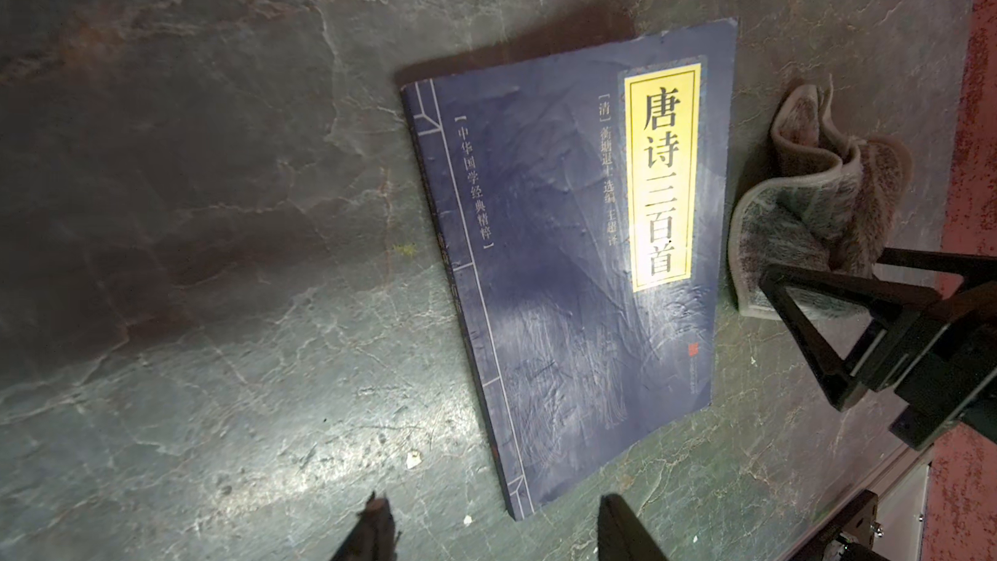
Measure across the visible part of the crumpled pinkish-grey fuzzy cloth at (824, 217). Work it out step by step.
Actual size ≈ 8.5 cm
Edges: (753, 187), (886, 244)
Size in pixels = sqrt((886 - 753)^2 + (244 - 187)^2) = 145 px
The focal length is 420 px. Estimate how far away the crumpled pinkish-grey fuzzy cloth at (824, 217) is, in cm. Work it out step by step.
Depth = focal length * actual size / size in pixels = 420 * 8.5 / 145 = 24.6 cm
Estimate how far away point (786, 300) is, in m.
0.245
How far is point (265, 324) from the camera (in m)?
0.141
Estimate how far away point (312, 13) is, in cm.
13.6
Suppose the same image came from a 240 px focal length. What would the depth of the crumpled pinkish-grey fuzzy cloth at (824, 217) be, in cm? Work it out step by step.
Depth = focal length * actual size / size in pixels = 240 * 8.5 / 145 = 14.1 cm
